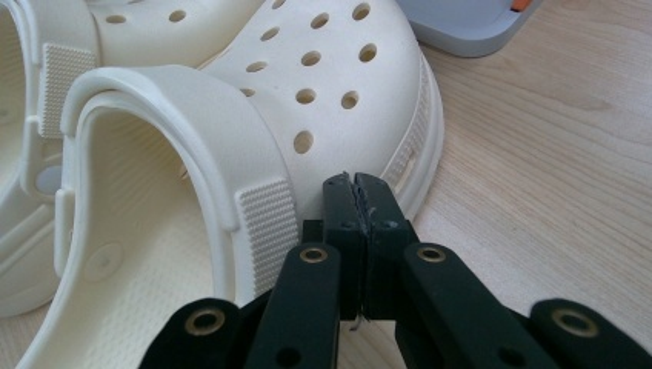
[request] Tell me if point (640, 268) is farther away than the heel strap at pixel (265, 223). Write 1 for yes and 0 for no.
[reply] 1
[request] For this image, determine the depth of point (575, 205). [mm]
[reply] 145 millimeters
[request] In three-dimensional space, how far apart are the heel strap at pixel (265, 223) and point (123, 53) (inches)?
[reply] 4.6 inches
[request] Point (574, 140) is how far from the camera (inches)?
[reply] 6.2 inches
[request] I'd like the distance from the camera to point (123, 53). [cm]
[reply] 14.7 centimeters
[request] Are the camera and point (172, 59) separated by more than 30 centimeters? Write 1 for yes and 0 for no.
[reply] 0
